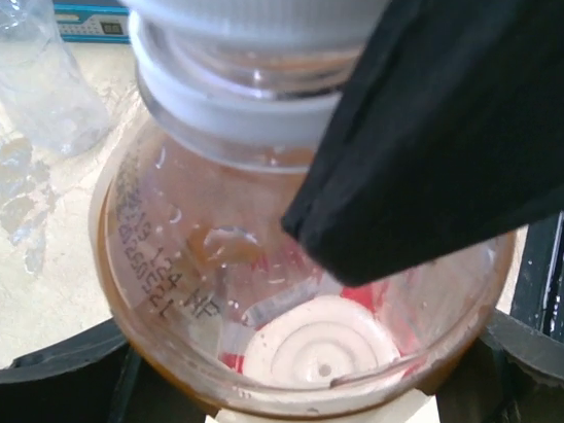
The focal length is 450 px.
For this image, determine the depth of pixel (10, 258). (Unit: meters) Maybe 0.361m.
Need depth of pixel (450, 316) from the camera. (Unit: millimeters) Maybe 81mm.
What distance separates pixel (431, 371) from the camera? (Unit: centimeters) Somewhere near 8.0cm.
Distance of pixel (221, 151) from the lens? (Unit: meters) About 0.075m.
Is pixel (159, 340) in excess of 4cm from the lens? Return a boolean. True
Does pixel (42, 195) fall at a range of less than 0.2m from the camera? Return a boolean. False
